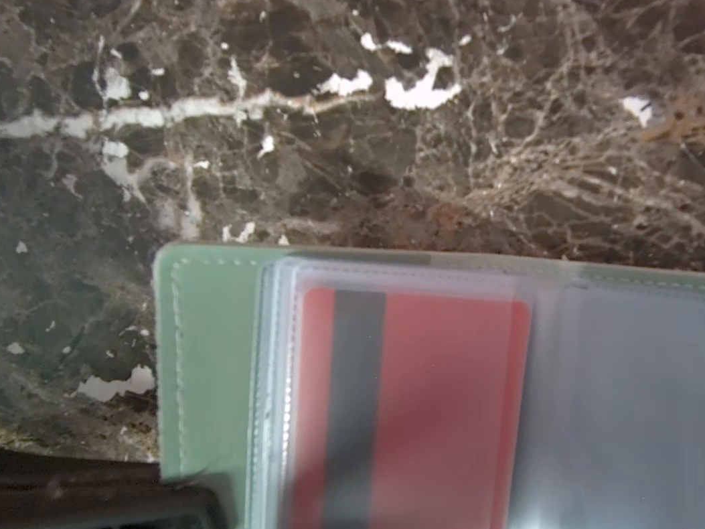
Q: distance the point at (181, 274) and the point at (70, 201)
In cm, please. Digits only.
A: 10.1
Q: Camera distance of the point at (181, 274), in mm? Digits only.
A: 97
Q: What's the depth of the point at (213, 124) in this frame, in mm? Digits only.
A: 154
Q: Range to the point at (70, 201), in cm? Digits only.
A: 17.7
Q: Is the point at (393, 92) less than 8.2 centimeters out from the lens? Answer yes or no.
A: No.
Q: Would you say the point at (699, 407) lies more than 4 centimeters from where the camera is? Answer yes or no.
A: Yes.
